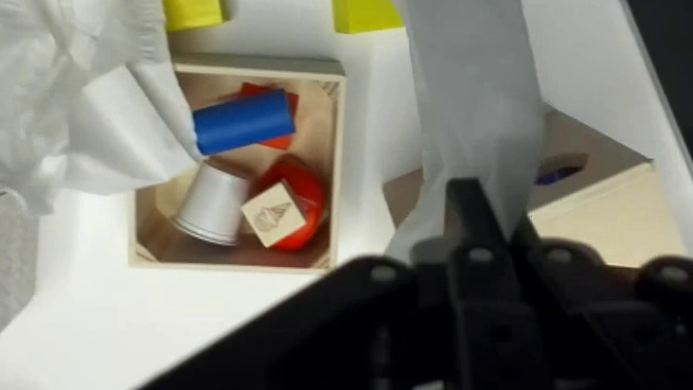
Does the surface at 127,386 lie farther from the camera than the surface at 264,128? Write 1 for yes and 0 for no.
1
Say which is more distant from the camera: the surface at 189,155 or the napkin at pixel 458,15.
the surface at 189,155
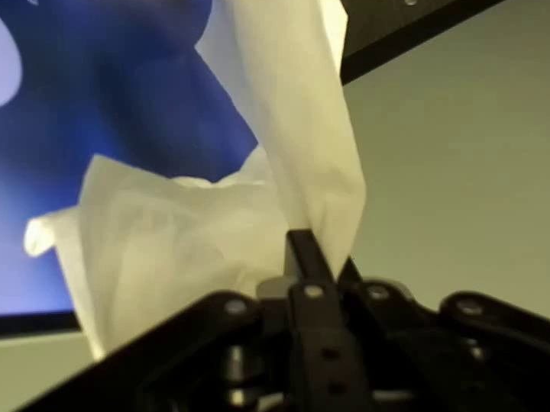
Does the surface at 489,222 lie farther from the camera than the surface at 11,59? Write 1 for yes and 0 for no.
1
Say which is more distant from the camera: the surface at 383,254 or the surface at 276,282.
the surface at 383,254
